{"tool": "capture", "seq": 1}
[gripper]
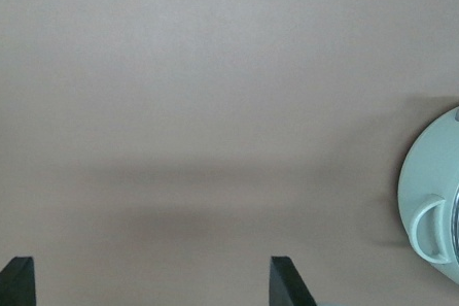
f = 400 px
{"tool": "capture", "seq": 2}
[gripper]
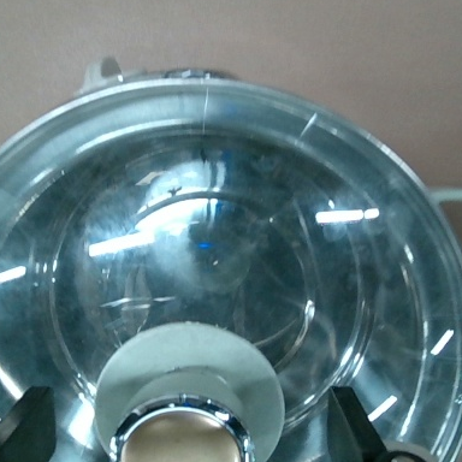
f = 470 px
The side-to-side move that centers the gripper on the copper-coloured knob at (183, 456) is 0.1 cm to the left.
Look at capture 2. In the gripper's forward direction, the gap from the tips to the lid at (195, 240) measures 5.1 cm.
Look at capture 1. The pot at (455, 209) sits 40.5 cm from the gripper's fingertips.
